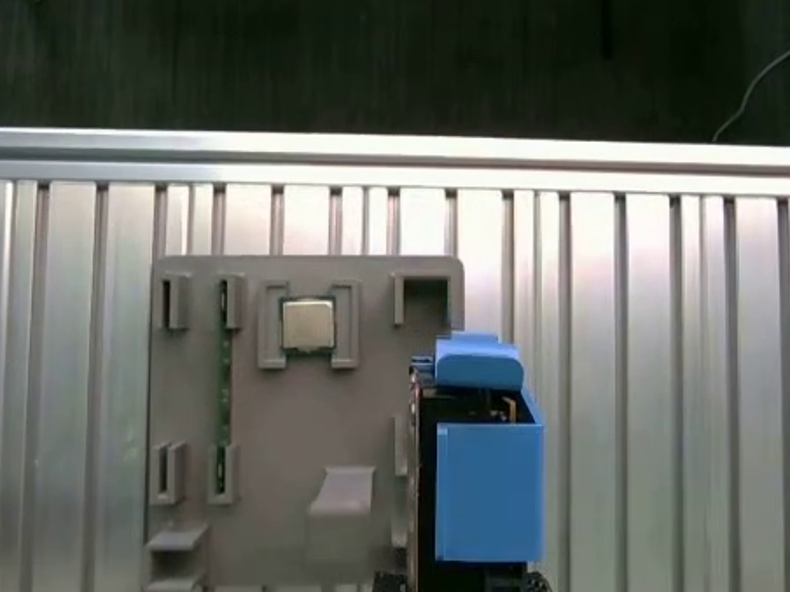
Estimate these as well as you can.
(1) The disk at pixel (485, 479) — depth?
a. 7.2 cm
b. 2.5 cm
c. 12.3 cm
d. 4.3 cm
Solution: c
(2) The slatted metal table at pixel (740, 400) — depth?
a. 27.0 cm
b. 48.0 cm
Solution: b
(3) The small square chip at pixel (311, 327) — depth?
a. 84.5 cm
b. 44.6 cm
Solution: b
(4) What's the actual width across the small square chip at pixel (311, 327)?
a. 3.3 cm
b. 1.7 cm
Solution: a
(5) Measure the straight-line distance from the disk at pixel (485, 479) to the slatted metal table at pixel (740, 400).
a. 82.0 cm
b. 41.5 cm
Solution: b
